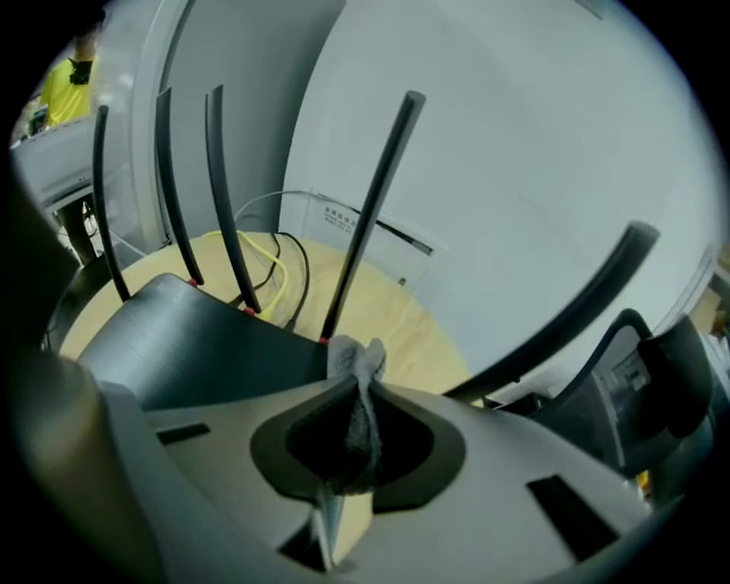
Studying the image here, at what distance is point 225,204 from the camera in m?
0.101

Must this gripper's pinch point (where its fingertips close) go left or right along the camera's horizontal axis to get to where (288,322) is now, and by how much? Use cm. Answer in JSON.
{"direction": "left", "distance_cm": 8.0}

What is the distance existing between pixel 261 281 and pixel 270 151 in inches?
19.95

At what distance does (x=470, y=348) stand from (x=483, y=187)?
43.6 cm

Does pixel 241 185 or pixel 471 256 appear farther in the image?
pixel 241 185

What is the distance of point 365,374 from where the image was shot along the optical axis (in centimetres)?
10.9

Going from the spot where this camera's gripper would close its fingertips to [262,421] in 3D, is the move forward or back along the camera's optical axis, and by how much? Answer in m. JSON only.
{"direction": "back", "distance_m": 0.060}

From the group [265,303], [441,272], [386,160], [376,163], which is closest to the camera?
[386,160]

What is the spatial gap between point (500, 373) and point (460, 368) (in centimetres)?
25.2

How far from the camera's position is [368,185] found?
1.084ft

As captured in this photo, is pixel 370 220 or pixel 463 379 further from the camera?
pixel 463 379

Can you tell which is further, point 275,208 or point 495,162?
point 275,208

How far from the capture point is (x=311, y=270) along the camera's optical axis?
295mm

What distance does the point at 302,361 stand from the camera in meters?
0.136

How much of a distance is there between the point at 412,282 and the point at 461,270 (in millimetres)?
119

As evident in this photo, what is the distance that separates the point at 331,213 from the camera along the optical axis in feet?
1.255

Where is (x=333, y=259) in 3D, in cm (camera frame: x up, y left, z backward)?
(6.2, 6.2, -34.7)

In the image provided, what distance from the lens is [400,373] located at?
0.692 feet

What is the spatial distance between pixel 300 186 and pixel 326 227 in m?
0.127

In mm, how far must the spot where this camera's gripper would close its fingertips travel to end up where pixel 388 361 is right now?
127

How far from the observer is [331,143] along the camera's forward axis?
0.303m

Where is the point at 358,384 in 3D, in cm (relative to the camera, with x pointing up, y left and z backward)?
(-6.2, 0.3, -10.3)

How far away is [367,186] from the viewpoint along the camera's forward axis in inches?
13.08

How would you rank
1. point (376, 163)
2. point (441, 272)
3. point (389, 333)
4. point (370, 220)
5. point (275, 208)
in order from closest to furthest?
point (370, 220), point (389, 333), point (376, 163), point (441, 272), point (275, 208)

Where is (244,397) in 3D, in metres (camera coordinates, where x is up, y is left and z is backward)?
(-0.078, 0.086, -0.098)

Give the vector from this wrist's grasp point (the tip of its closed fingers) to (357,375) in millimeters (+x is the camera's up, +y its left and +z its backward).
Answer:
(-5, -3, -2)

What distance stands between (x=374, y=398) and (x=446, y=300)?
375 millimetres
